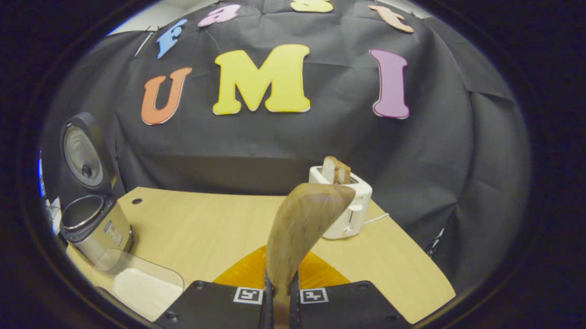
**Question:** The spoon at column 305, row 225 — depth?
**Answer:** 2.9 inches

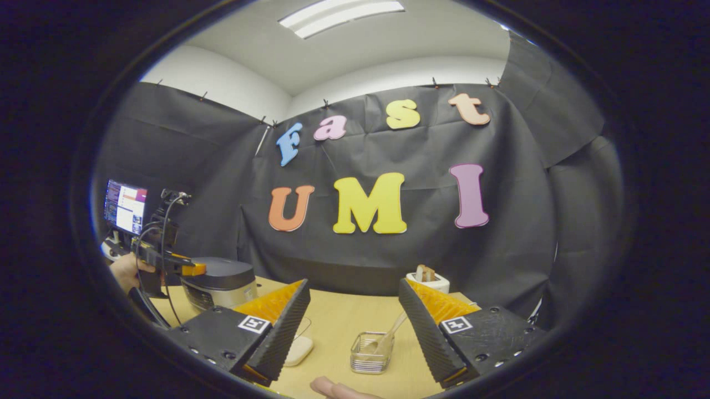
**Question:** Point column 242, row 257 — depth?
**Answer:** 41.9 inches

